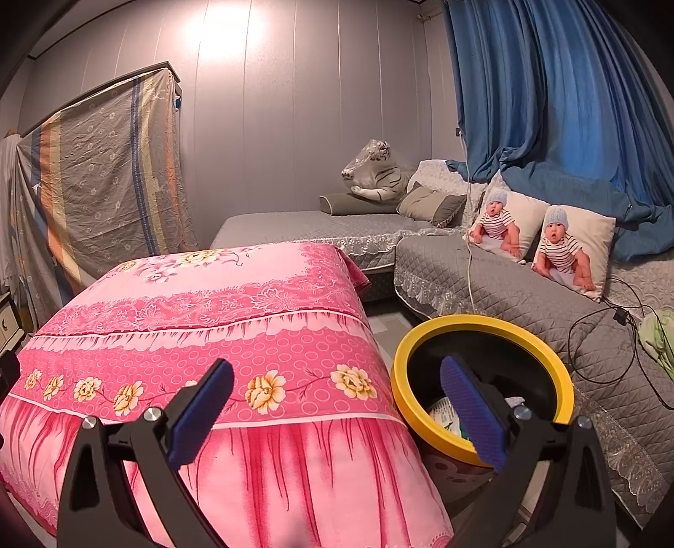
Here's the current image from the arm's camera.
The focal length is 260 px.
I'd like to know the distance between pixel (325, 392) and pixel (378, 94).
Options: 1.3 m | 2.5 m
2.5 m
So is pixel (504, 105) further from the camera than 0.6 m, would you say?
Options: Yes | No
Yes
In this picture, how far from the camera is pixel (325, 392)?
Options: 0.2 m | 0.1 m
0.2 m
